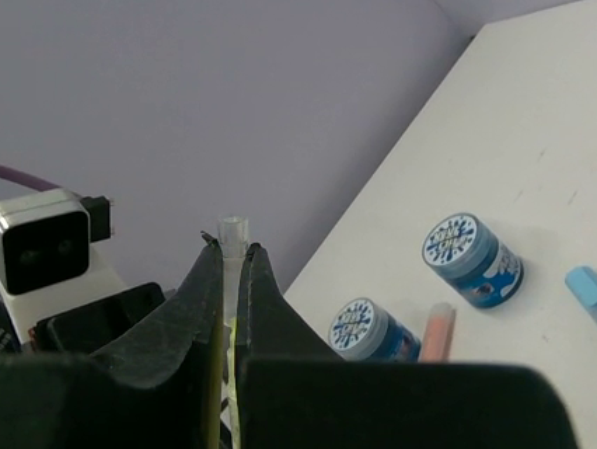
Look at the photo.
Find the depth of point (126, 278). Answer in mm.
790 mm
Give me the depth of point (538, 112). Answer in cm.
66.6 cm
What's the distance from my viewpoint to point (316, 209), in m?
0.899 m
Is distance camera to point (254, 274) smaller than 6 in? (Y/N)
Y
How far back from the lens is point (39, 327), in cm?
24.0 cm
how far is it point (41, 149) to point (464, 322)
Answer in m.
0.567 m
